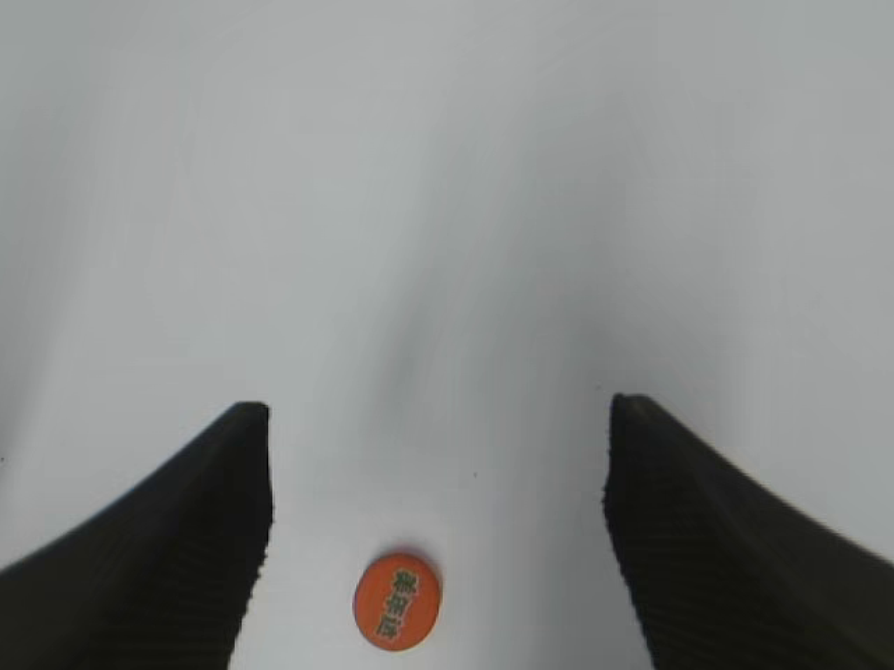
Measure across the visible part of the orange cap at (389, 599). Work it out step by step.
Actual span ≈ 2.7 cm
Edges: (358, 589), (436, 615)
Apparent span = √((436 - 358)² + (615 - 589)²) = 82 px
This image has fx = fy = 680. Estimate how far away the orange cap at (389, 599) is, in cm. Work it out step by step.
Depth = focal length × actual span / apparent span = 680 × 2.7 / 82 = 22.4 cm
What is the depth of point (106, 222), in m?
0.268
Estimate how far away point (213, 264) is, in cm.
26.5
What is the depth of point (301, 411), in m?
0.254
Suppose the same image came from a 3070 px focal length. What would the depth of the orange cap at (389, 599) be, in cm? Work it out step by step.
Depth = focal length × actual span / apparent span = 3070 × 2.7 / 82 = 101.1 cm
